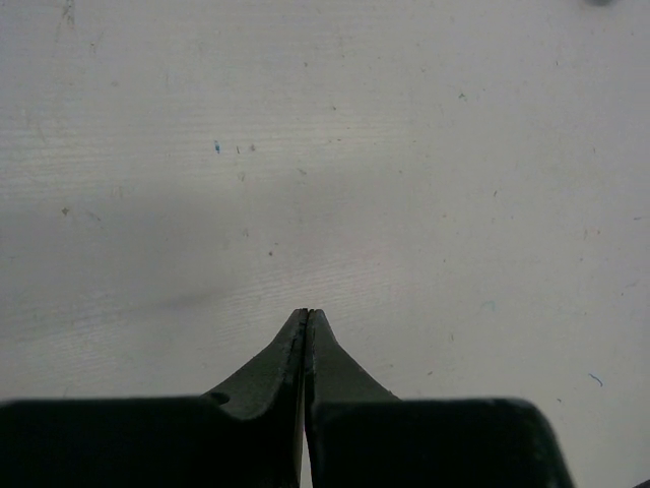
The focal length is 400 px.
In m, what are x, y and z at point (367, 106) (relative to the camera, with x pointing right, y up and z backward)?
(0.021, 0.083, -0.232)

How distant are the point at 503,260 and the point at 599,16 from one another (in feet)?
0.629

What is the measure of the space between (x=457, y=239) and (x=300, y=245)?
0.112m

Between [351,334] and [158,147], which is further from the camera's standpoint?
[351,334]

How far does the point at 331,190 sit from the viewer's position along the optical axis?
231 millimetres

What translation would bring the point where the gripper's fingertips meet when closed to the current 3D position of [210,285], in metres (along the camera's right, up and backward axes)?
(-0.057, 0.004, -0.066)

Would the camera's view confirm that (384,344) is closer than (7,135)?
No

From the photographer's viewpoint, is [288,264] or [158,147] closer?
[158,147]

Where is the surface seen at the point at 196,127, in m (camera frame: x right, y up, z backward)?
(-0.069, 0.061, -0.200)

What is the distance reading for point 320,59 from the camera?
0.218m

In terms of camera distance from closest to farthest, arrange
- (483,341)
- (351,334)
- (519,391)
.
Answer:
(351,334), (483,341), (519,391)

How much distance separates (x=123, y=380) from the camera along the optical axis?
0.675 ft

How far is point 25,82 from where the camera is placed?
0.173 meters

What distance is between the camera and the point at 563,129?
290mm

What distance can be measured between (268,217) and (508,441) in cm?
19.8

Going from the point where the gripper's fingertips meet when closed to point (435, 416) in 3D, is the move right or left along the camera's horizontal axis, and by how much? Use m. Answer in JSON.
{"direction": "right", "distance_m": 0.017}

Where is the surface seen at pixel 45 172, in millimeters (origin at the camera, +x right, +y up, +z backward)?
(-132, 34, -180)

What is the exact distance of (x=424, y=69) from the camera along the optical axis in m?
0.241

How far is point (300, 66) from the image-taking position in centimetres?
21.5

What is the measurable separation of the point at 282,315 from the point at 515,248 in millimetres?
178

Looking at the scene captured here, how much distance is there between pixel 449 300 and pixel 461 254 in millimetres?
33

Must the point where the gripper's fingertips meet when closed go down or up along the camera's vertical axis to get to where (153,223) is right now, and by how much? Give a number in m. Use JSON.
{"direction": "up", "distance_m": 0.037}

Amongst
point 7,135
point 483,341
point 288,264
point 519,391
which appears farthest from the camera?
point 519,391

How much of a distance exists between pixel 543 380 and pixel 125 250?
0.324 metres

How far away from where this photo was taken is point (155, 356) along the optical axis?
0.689 ft

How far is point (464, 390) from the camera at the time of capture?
0.960 ft

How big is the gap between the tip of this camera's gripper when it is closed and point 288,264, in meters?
0.084
